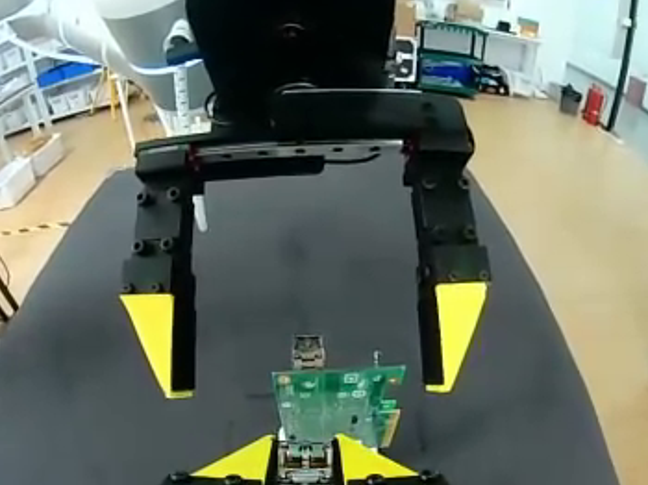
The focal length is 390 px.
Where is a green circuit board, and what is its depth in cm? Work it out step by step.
Position in the image: (326, 404)
Endpoints: (279, 410), (397, 405)
Apparent span = √((397 − 279)² + (410 − 405)²) = 118 px
Physical span ≈ 6.5 cm
Distance from the camera = focal length × physical span / apparent span = 390 × 6.5 / 118 = 21.5 cm
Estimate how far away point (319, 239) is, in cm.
49.4
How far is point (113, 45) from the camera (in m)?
0.276
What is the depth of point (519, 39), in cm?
321.6
